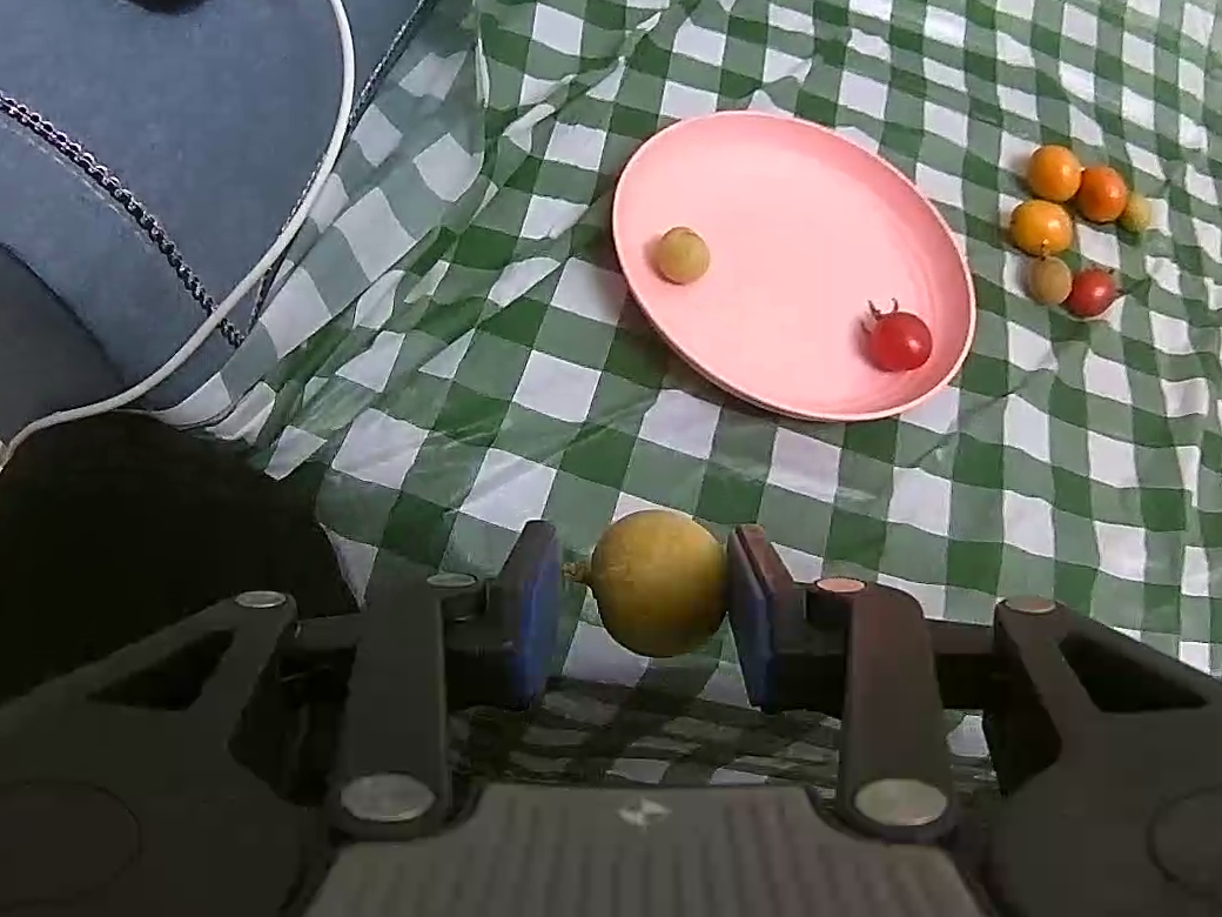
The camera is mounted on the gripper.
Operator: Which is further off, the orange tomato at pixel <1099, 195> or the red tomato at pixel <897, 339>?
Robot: orange tomato
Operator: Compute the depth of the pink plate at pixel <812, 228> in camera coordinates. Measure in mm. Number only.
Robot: 472
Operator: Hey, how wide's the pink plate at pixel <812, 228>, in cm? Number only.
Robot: 19.5
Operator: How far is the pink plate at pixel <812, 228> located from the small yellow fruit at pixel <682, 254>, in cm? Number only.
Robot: 9.3
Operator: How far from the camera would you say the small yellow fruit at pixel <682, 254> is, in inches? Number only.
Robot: 16.5
